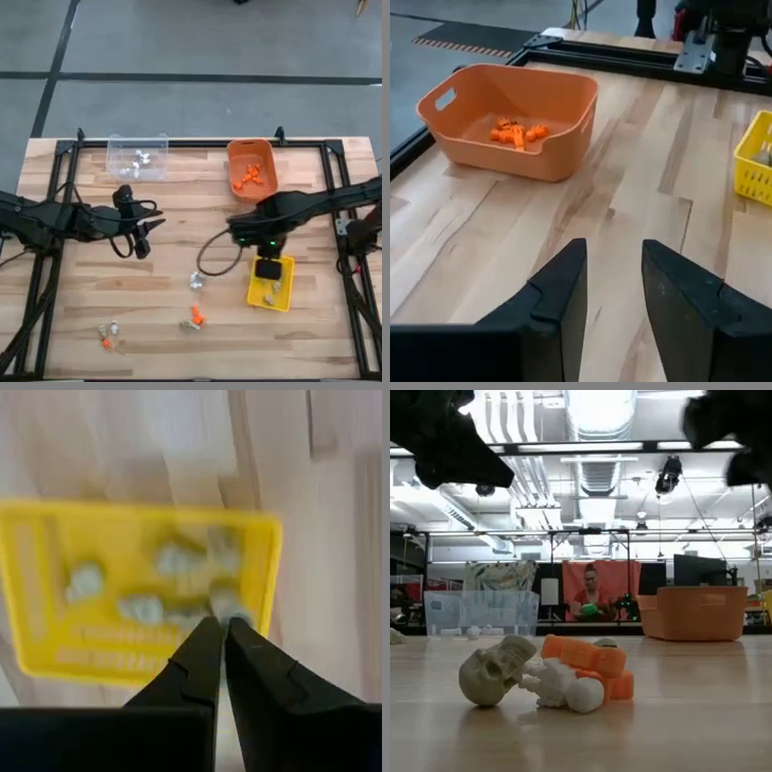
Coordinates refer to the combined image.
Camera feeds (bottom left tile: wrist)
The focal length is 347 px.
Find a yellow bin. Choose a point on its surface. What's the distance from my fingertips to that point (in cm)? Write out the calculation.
Where the fingertips would meet: at (228, 637), depth ≈ 10.9 cm
Yellow bin: at (27, 602), depth ≈ 21.2 cm
Ahead = object depth − fingertip depth = 21.2 − 10.9 = 10.3 cm
Right of the fingertips ≈ -11.2 cm
Down from the fingertips ≈ -0.4 cm
Distance = √(ahead² + right² + down²) = √(10.3² + (-11.2)² + (-0.4)²) = 15.2 cm
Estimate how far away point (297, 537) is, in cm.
22.6
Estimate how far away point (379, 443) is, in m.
0.200
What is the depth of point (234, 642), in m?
0.089
